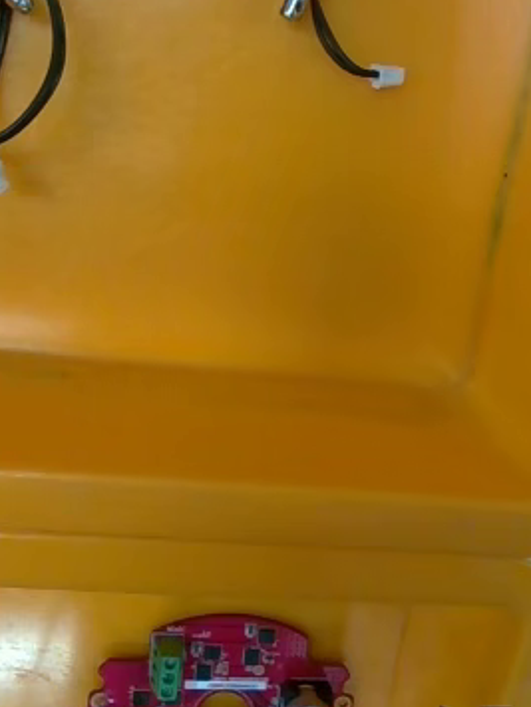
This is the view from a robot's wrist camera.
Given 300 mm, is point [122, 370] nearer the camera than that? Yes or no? Yes
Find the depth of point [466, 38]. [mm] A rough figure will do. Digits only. 211
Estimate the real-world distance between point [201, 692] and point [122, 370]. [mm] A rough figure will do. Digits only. 119
